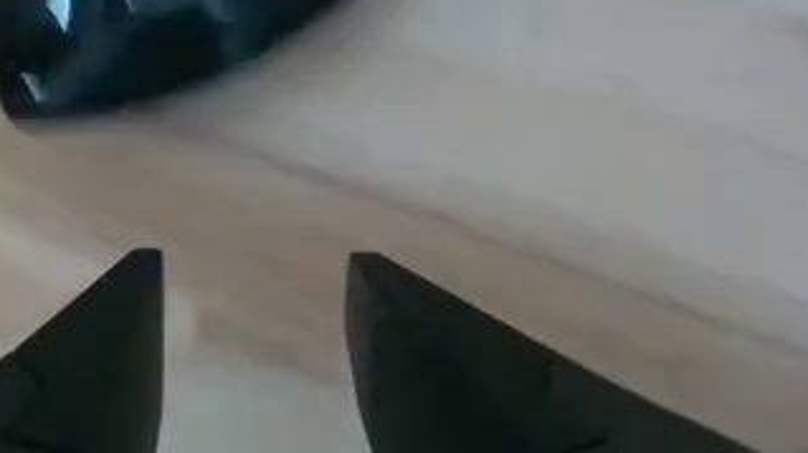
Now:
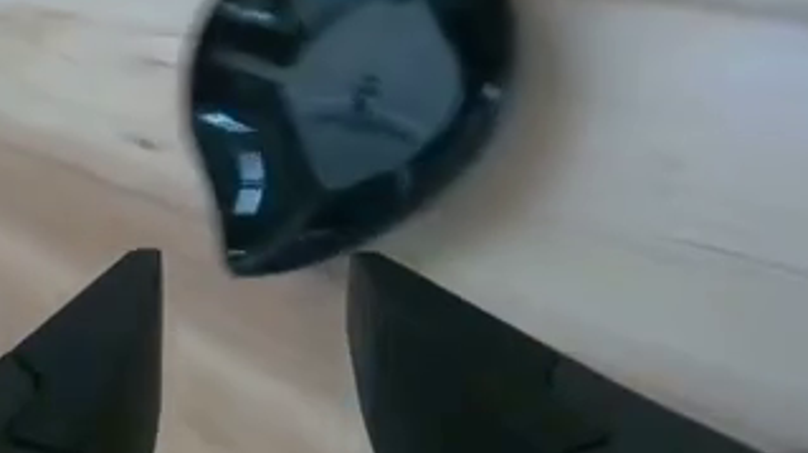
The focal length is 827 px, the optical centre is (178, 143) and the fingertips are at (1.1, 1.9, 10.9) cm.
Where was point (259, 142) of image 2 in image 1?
out of view
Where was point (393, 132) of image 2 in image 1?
out of view
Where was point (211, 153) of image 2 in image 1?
out of view
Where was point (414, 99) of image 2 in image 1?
out of view
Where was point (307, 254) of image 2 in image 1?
[118, 98]
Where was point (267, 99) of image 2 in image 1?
out of view
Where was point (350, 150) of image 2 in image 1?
out of view
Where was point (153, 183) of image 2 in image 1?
out of view
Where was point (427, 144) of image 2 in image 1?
out of view
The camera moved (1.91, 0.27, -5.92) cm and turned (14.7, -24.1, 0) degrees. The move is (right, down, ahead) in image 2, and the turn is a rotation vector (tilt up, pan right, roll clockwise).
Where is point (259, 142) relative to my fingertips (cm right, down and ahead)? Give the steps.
Match in image 1: out of view, so can't triangulate
Estimated depth ≈ 21.3 cm
Right of the camera = (x - centre x) * depth / focal length = (259 - 178) * 21.3 / 827 = 2.1 cm
Down from the camera = (y - centre y) * depth / focal length = (142 - 143) * 21.3 / 827 = 0.0 cm
From the fingertips = (right, down, depth) - fingertips = (2.1, 0.0, 21.3) - (1.1, 1.9, 10.9) = (1.0, -1.9, 10.4) cm
Between the fingers? no
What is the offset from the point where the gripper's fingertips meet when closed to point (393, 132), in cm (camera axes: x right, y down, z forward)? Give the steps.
Match in image 1: out of view, so can't triangulate
Estimated depth ≈ 18.6 cm
Right of the camera = (x - centre x) * depth / focal length = (393 - 178) * 18.6 / 827 = 4.8 cm
Down from the camera = (y - centre y) * depth / focal length = (132 - 143) * 18.6 / 827 = -0.2 cm
From the fingertips = (right, down, depth) - fingertips = (4.8, -0.2, 18.6) - (1.1, 1.9, 10.9) = (3.7, -2.1, 7.7) cm
Between the fingers? no
